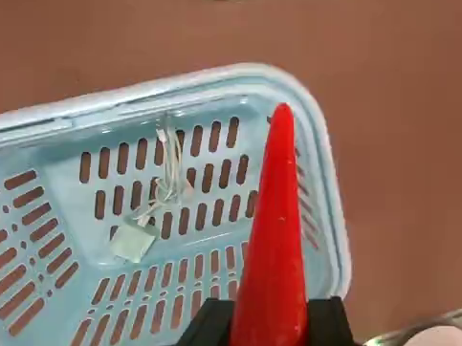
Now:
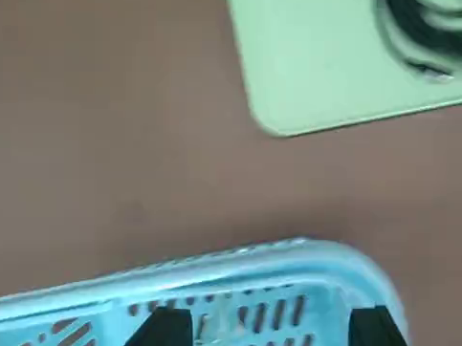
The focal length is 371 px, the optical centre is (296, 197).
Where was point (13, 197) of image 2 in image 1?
out of view
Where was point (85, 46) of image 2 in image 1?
out of view
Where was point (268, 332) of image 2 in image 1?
[216, 190]
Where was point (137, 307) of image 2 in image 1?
[87, 173]
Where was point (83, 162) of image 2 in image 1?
[6, 21]
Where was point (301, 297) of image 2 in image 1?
[244, 156]
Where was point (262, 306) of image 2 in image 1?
[209, 166]
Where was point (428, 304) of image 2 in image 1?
[355, 158]
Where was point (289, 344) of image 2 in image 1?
[236, 200]
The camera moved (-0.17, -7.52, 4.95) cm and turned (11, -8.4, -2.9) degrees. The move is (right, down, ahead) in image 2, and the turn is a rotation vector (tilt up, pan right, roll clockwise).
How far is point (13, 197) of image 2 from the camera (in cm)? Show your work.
Same point in image 1: out of view, so can't triangulate
Depth by eye ≈ 39.1 cm
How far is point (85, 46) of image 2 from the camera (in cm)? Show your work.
Same point in image 1: out of view, so can't triangulate
Depth by eye ≈ 37.5 cm
